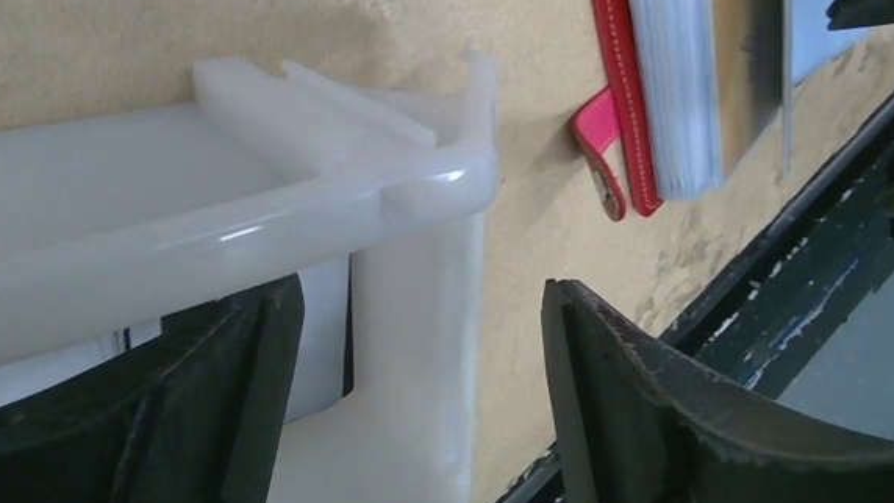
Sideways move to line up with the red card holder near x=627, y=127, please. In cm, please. 6.9 to the right
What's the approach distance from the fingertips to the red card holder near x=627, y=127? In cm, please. 9.3
